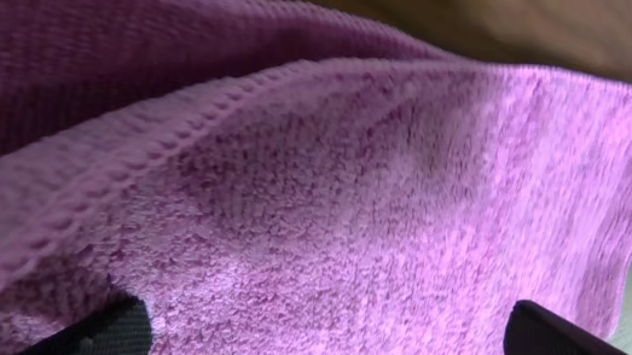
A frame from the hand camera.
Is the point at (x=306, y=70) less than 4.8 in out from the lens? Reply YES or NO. YES
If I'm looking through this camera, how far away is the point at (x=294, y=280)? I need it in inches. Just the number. 4.6
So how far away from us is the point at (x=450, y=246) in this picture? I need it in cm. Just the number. 14.7
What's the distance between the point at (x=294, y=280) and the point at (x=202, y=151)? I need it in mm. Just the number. 49
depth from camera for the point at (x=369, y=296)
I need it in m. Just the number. 0.135
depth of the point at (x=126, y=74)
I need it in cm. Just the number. 8.1
